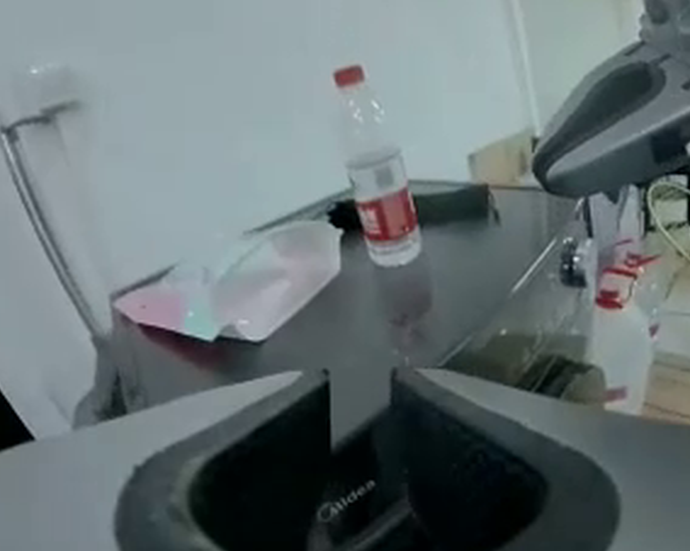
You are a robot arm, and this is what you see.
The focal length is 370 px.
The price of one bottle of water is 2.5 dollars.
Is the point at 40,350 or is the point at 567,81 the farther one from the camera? The point at 567,81
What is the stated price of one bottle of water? The stated price is 2.5 dollars.
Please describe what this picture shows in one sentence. A gripper faces a dark, glossy surface on which a clear bottle with a red cap and a pale, pink-patched packet rest in front of a white wall.
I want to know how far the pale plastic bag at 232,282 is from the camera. Approx. 34.5 centimeters
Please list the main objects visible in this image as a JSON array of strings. ["clear bottle with a red cap and red label", "pale packet with pink and teal patches", "dark glossy surface", "black object lying on the surface", "white container with red parts", "gripper jaws"]
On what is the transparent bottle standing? On the dark, glossy surface.
